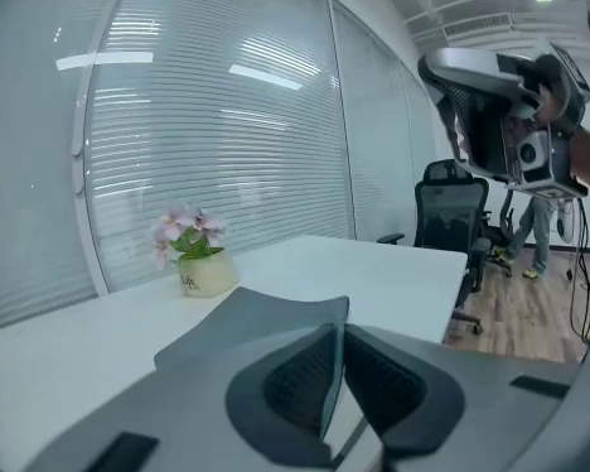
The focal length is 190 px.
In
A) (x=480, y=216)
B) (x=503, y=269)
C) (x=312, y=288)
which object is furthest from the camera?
(x=503, y=269)

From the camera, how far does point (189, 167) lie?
0.553 m

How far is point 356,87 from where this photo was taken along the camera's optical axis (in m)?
0.930

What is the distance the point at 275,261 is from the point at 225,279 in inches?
6.83

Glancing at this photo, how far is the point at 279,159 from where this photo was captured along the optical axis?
71.9cm

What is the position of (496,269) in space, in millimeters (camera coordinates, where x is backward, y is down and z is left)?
(-1341, 394, -2143)

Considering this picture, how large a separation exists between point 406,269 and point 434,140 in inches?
103.99

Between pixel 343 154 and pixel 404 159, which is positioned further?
pixel 404 159

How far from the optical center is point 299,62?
69.9cm

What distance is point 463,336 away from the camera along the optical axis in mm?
812

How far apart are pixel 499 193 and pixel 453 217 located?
184.4 centimetres

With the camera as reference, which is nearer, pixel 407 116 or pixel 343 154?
pixel 343 154

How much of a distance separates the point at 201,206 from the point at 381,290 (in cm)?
56.2

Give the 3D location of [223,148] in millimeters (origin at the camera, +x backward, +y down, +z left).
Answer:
(-601, -287, 245)

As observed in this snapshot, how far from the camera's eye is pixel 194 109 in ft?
1.729

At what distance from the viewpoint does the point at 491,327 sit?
76.8 centimetres

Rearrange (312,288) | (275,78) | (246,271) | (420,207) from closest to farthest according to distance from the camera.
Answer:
1. (312,288)
2. (246,271)
3. (275,78)
4. (420,207)

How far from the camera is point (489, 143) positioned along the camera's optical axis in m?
0.108

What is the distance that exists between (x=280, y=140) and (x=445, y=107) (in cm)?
67.6

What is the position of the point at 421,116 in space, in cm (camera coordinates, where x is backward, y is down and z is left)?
(-161.5, -137.5, -137.5)

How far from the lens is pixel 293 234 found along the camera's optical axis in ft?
2.593

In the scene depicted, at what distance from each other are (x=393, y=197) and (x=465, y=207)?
0.524 m

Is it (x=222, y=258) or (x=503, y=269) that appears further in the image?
(x=503, y=269)
